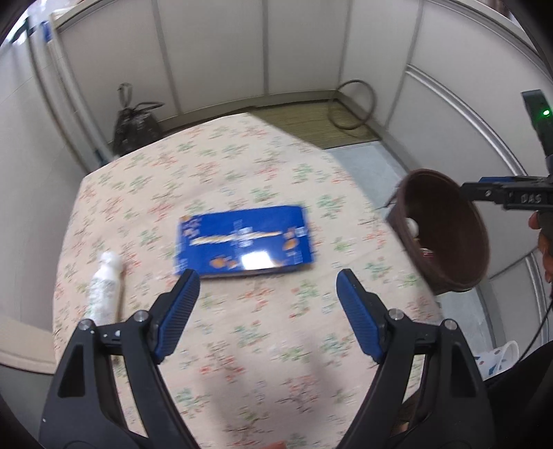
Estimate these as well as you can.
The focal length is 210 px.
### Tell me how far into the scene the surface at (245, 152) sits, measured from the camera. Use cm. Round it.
40

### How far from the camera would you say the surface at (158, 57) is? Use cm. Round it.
55

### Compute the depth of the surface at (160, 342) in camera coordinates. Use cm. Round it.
6

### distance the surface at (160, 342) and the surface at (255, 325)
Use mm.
199

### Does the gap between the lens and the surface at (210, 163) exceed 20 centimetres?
yes

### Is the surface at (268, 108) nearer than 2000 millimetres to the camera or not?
yes

